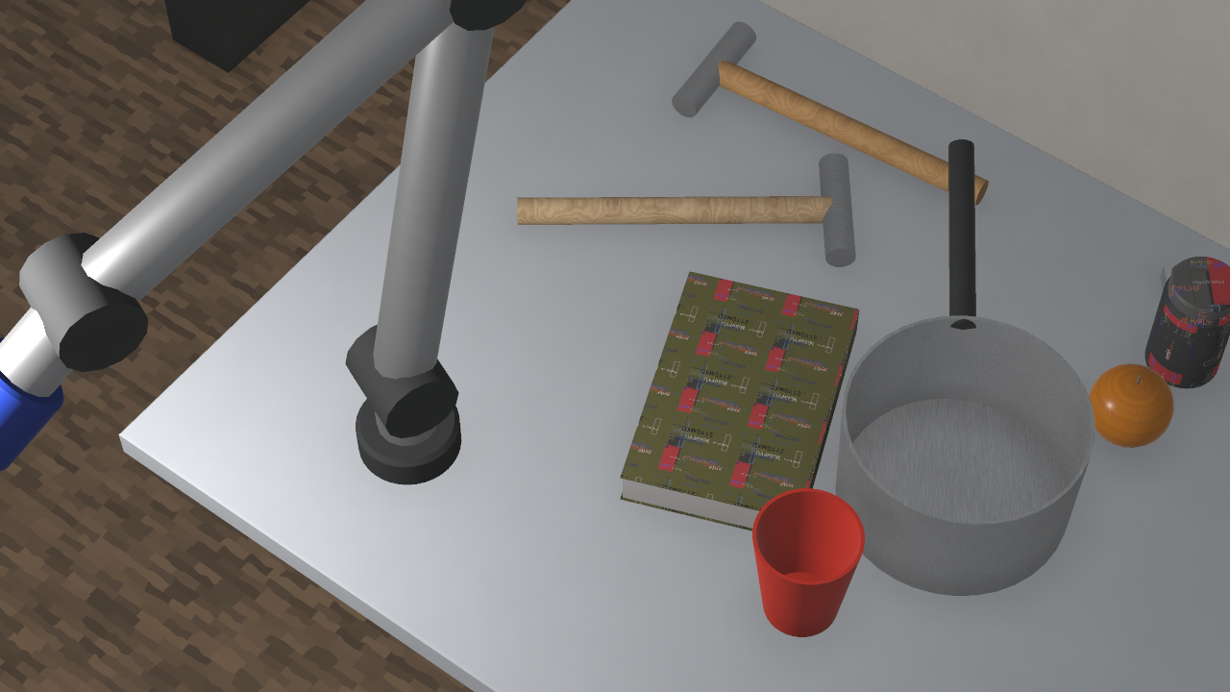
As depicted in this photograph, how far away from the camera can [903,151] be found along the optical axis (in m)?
2.20

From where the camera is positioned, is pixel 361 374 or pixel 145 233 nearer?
pixel 145 233

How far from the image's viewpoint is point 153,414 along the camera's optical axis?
2.07 metres

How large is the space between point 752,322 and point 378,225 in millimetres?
359

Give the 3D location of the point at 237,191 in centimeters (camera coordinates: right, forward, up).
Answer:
(-25.8, 165.8, 10.5)

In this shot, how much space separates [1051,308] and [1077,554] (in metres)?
0.25

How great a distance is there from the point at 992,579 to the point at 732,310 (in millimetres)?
329

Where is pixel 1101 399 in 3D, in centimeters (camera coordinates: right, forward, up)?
(40.3, 201.1, -4.4)

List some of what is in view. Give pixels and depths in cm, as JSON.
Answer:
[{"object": "hammer", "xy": [803, 111], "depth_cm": 223.6}, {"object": "cup", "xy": [806, 553], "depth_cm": 195.1}]

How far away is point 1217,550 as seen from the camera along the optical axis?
1.99 metres

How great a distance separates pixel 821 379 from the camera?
2.04 m

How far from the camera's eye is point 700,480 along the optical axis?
198.7 cm

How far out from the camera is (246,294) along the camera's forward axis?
3171 mm

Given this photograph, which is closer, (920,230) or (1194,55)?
(920,230)

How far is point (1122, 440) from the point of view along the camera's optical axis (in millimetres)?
2013

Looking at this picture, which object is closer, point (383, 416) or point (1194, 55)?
point (383, 416)

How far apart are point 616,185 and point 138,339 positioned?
630 mm

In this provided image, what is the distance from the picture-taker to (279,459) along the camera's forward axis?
2040 mm
